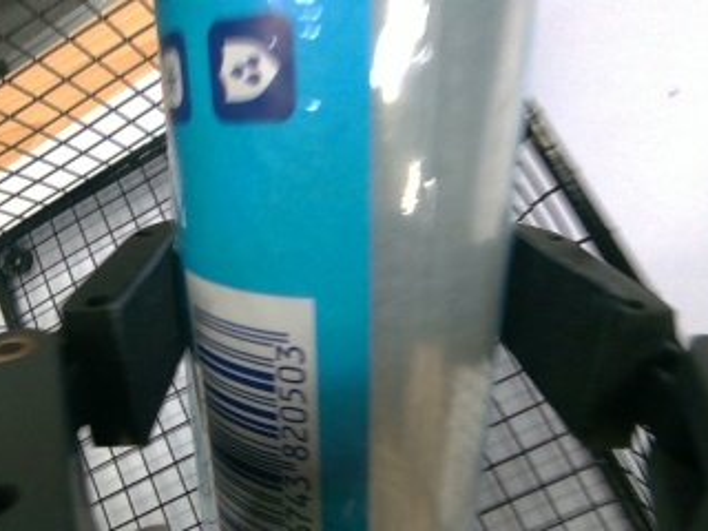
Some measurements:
For the log: distance between the surface at <67, 271> and the surface at <554, 125>? A rough figure will do. Answer: ~0.21m
Tell me the distance from the camera to the surface at <496, 443>. A rough figure will do. Answer: ~0.18m
Find the distance between the surface at <554, 125> and the camera. A rough figure will do. Answer: ~0.19m
distance camera the surface at <175, 465>
A rough figure will do. Answer: ~0.19m
The surface at <27, 246> — depth? A rough figure will do. Answer: ~0.21m
